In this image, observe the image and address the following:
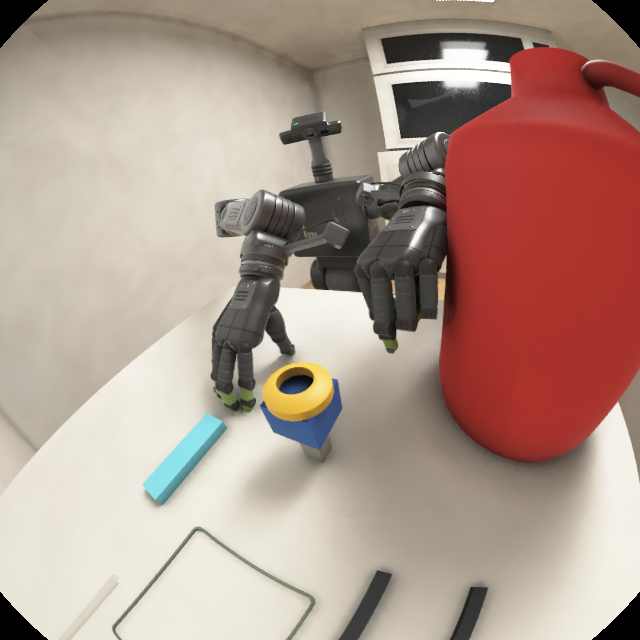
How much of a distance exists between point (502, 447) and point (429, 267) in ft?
0.571

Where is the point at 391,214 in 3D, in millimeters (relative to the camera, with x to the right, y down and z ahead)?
(200, -296, 648)

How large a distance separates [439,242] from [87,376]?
5.634 feet

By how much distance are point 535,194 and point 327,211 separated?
684mm

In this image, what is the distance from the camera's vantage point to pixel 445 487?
17.0cm

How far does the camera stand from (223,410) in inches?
11.62

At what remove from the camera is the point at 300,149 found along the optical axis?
8.515 ft

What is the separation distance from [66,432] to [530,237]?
0.640 m

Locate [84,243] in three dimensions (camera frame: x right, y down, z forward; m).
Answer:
(-1.305, -0.424, 0.924)

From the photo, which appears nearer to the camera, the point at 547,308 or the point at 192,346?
the point at 547,308

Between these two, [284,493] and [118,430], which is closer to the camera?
[284,493]

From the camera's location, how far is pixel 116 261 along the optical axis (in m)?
1.134

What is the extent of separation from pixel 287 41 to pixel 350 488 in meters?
3.519

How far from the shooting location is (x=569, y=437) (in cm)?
11.9

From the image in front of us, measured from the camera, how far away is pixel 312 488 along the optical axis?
197mm

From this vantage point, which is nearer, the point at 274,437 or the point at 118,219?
the point at 274,437

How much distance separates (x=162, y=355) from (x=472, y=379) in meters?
0.503

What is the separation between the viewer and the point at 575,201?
0.067m

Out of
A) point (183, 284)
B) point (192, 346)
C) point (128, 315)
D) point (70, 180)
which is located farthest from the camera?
point (183, 284)

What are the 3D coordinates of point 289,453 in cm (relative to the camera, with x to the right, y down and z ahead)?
(-3.1, 13.7, 23.3)

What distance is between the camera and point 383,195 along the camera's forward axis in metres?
0.290

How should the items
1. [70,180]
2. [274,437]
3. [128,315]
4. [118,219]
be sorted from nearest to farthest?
1. [274,437]
2. [70,180]
3. [118,219]
4. [128,315]

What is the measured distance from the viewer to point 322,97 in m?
2.665
